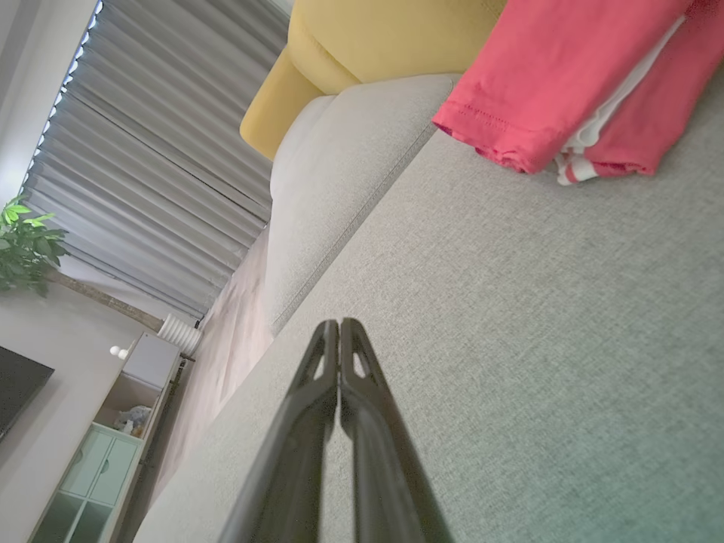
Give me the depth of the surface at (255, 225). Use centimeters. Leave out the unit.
372
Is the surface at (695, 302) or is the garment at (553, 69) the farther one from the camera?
garment at (553, 69)
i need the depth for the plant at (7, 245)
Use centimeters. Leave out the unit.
255
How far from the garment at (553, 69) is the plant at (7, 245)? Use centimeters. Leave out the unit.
361
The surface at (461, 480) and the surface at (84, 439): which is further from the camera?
surface at (84, 439)
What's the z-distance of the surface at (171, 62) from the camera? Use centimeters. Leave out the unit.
307
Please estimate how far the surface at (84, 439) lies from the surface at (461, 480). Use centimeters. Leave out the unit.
253
